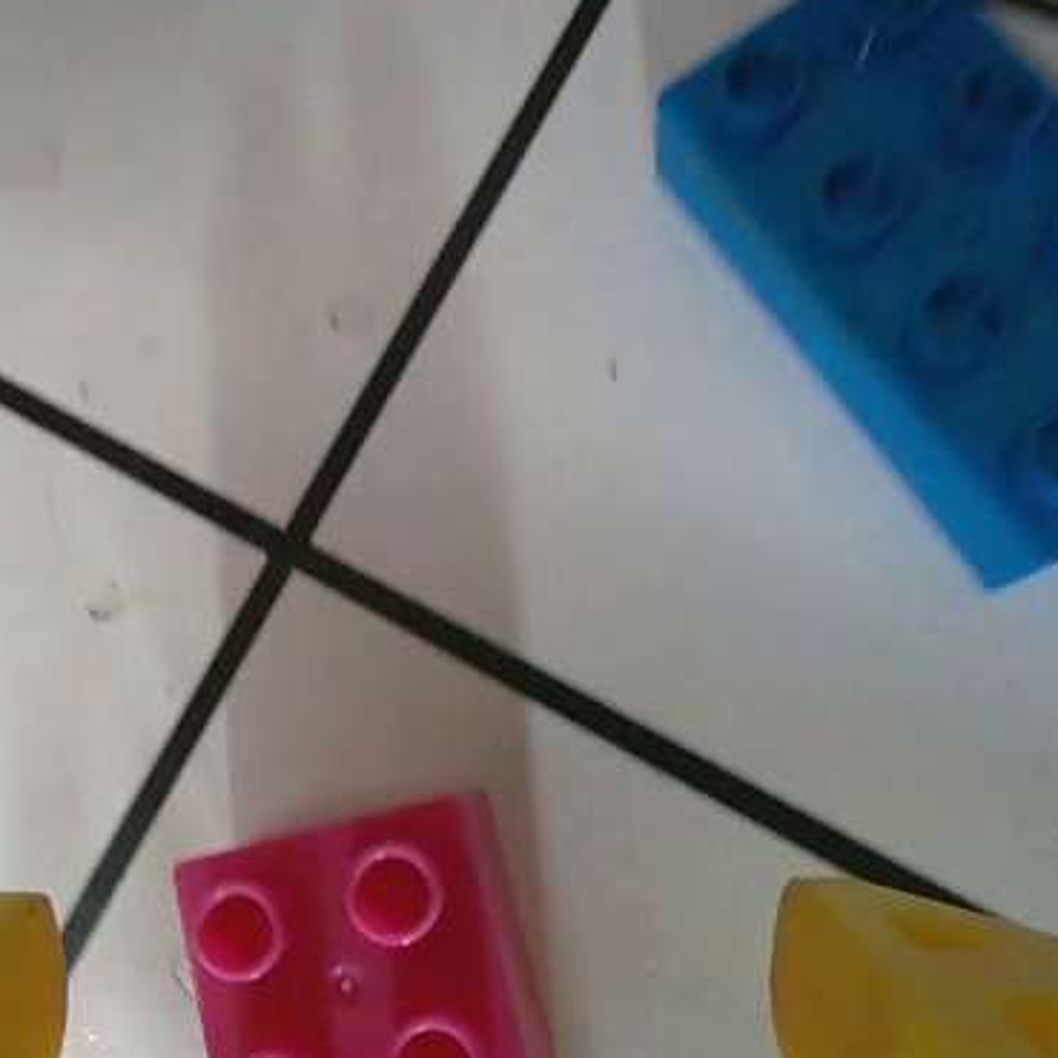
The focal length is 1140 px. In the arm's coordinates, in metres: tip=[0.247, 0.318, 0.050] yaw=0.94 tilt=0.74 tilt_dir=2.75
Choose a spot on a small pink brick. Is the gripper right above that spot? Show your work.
Small pink brick: pixel (359, 993)
Where the gripper would land: (449, 930)
Gap right in the image ~ -0.009 m
Gap up in the image ~ -0.006 m
Image right, in the arm's axes = (cos(yaw), sin(yaw)) = (cos(0.94), sin(0.94)) = (0.590, 0.808)
Image up, in the arm's axes = (-sin(yaw), cos(yaw)) = (-0.808, 0.590)
Move = gap right * image right + gap up * image up = -0.009 * (0.590, 0.808) + (-0.006) * (-0.808, 0.590) = (0.000, -0.011) m
Goal = tip + move = (0.247, 0.318) + (0.000, -0.011) = (0.247, 0.307) m
Distance to move = sqrt(0.000**2 + (-0.011)**2) = 0.011 m
Lined up (within 0.02 m)? 0.011 < 0.02, so yes
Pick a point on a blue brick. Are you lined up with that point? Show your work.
Blue brick: pixel (976, 248)
Where the gripper would land: (449, 930)
Gap right in the image ~ 0.056 m
Gap up in the image ~ 0.064 m
Image right, in the arm's axes = (cos(yaw), sin(yaw)) = (cos(0.94), sin(0.94)) = (0.590, 0.808)
Image up, in the arm's axes = (-sin(yaw), cos(yaw)) = (-0.808, 0.590)
Move = gap right * image right + gap up * image up = 0.056 * (0.590, 0.808) + 0.064 * (-0.808, 0.590) = (-0.019, 0.083) m
Goal = tip + move = (0.247, 0.318) + (-0.019, 0.083) = (0.228, 0.401) m
Distance to move = sqrt((-0.019)**2 + 0.083**2) = 0.085 m
Lined up (within 0.02 m)? 0.085 >= 0.02, so no
